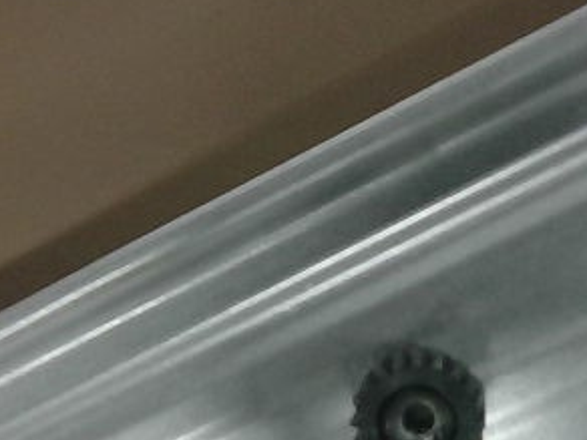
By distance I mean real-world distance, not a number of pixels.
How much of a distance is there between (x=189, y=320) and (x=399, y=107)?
52 mm

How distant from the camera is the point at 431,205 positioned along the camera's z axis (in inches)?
6.07

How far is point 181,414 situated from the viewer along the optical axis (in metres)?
0.163

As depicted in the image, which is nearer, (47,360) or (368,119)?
(368,119)

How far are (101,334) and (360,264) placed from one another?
47 mm

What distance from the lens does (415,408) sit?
147mm

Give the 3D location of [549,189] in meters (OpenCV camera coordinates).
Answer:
(0.042, -0.005, 0.151)

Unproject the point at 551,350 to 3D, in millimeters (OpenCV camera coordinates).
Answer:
(43, 22, 152)

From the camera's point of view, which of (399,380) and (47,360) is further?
(47,360)

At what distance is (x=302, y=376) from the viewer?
0.159 m

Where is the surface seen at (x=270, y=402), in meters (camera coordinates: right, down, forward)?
(-0.004, 0.032, 0.160)

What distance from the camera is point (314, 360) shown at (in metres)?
0.159

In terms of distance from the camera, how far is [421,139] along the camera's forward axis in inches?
5.97

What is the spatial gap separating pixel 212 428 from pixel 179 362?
13 mm

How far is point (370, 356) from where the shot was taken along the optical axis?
157 mm

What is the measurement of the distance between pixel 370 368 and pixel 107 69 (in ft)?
0.223

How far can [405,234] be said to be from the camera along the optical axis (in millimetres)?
155

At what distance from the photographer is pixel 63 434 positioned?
6.58 inches

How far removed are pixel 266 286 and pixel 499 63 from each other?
53 mm

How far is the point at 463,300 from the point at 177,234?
0.048 meters
